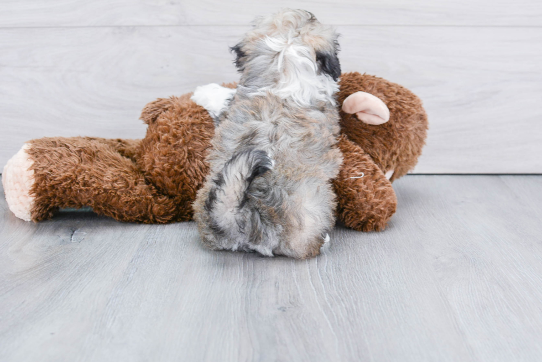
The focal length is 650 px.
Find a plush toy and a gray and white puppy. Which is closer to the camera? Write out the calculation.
Plush toy: pixel (184, 168), depth ≈ 64.0 cm
Gray and white puppy: pixel (275, 142), depth ≈ 57.2 cm
Comparison: 57.2 < 64.0
Closer to the camera: gray and white puppy
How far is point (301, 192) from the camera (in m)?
0.563
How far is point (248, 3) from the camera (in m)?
0.767
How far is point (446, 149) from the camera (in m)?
0.827
